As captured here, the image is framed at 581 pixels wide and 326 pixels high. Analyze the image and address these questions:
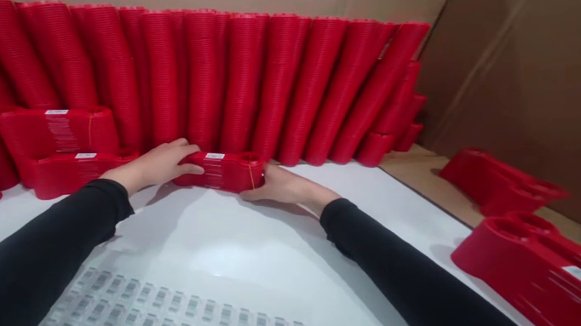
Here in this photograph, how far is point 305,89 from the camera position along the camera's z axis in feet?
1.472

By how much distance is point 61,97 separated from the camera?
30.2 cm

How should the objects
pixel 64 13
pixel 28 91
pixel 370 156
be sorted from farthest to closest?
pixel 370 156
pixel 28 91
pixel 64 13

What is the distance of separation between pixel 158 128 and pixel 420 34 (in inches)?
17.40

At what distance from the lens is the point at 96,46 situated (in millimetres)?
269

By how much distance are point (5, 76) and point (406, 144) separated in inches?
29.47

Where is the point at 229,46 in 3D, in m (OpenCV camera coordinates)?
(-0.081, -0.220, 0.349)

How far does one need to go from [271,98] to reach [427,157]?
0.409m

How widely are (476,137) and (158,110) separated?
0.595 m

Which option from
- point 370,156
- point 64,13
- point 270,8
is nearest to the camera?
point 64,13

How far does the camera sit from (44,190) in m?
0.326

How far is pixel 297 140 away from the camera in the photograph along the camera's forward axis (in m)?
0.522

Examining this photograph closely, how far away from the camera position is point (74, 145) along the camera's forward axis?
32.7 centimetres

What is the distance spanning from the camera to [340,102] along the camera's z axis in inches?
19.22

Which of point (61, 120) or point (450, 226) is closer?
point (61, 120)

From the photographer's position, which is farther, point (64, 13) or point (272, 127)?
point (272, 127)

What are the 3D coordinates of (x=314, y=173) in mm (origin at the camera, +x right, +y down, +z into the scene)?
(41, 24, 558)

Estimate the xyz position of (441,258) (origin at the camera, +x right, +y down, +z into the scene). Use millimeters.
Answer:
(168, 143, 430)

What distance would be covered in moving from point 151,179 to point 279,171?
176 millimetres

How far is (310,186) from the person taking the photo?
371mm

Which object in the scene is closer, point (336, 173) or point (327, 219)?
point (327, 219)

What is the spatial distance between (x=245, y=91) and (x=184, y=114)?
0.115 metres

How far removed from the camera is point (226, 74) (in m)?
0.379
